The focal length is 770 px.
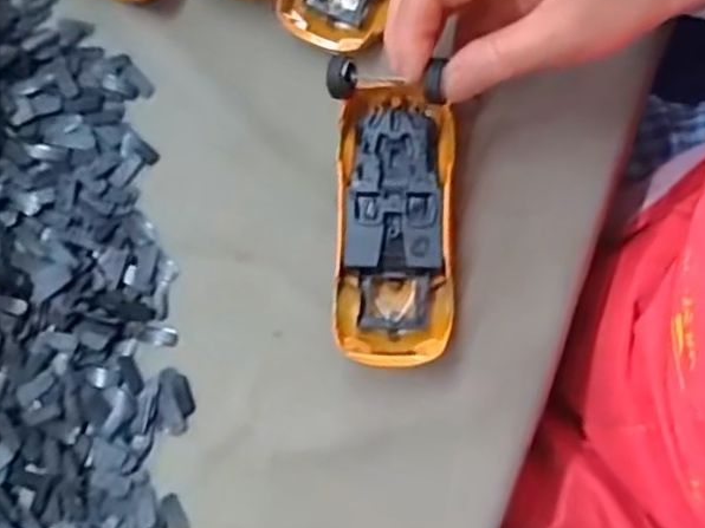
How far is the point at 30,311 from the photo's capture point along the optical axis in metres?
0.375

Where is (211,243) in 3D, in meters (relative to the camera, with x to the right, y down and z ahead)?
(-0.069, -0.010, 0.381)

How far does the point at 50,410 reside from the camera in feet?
1.215

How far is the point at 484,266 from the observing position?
356mm

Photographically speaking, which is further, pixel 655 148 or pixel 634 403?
pixel 655 148

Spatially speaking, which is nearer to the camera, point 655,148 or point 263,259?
point 263,259

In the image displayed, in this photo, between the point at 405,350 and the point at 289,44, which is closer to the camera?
the point at 405,350

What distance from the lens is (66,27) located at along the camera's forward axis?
41.0 cm

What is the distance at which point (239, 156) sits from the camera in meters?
0.386

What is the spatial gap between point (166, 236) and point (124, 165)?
4.2 cm

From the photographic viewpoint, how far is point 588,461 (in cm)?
43.5

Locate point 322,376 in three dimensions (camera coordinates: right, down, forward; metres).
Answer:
(-0.014, 0.052, 0.367)

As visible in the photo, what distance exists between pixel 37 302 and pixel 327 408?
14.6 centimetres

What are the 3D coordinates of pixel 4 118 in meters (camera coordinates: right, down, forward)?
(-0.174, -0.073, 0.394)

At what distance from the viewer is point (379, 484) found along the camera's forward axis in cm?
35.2

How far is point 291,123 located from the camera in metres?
0.388

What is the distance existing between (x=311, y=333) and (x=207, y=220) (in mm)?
77

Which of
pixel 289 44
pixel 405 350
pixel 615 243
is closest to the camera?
pixel 405 350

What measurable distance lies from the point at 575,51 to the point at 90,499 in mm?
293

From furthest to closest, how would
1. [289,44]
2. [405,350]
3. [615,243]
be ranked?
[615,243] > [289,44] > [405,350]

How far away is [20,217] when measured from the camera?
0.383 metres

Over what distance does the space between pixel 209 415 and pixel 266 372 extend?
0.033 metres
